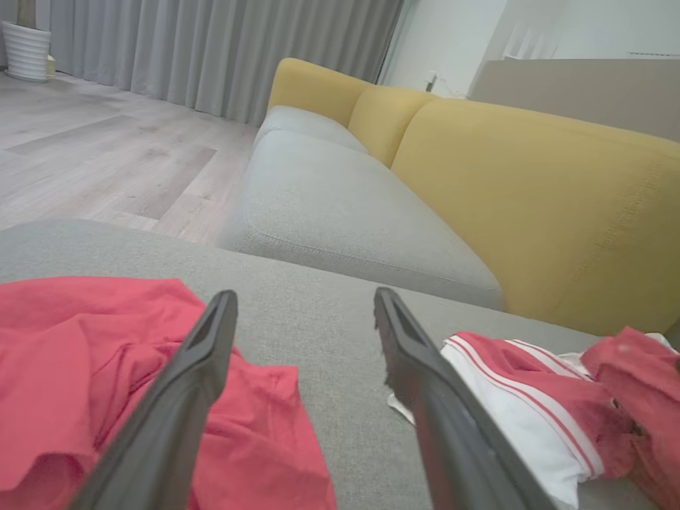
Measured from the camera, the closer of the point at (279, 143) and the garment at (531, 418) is the garment at (531, 418).
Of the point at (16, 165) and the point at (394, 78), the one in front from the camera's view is the point at (16, 165).
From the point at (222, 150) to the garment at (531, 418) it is 2367 mm.
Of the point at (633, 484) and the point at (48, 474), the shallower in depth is the point at (48, 474).
